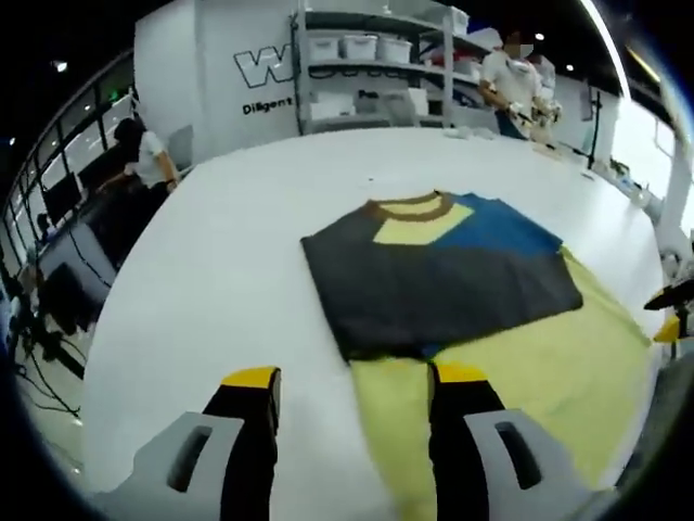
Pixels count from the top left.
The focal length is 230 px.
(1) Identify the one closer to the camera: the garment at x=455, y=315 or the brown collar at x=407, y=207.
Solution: garment
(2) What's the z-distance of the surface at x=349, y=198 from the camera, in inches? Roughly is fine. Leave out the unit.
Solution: 14
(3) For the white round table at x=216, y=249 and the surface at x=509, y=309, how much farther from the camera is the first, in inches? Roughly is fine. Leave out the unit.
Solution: 4
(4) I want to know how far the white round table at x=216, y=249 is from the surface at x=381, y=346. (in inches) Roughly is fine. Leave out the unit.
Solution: 9
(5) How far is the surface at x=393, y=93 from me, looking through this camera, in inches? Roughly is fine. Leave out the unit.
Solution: 47
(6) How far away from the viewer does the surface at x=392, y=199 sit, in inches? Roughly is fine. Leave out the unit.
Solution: 13
